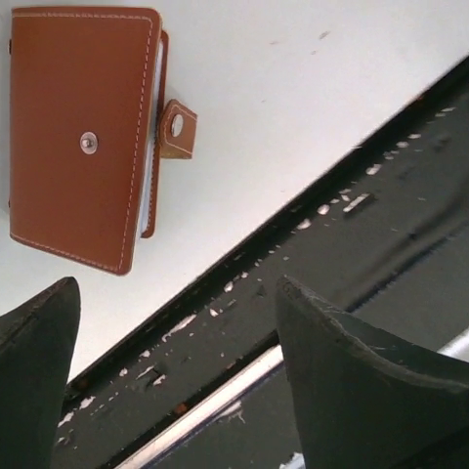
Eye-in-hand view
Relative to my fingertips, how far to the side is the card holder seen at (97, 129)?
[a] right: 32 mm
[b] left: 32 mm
b
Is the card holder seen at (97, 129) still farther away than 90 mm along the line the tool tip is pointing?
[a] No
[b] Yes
a
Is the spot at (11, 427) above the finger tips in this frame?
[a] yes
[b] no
b
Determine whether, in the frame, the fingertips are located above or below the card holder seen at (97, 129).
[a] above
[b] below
b
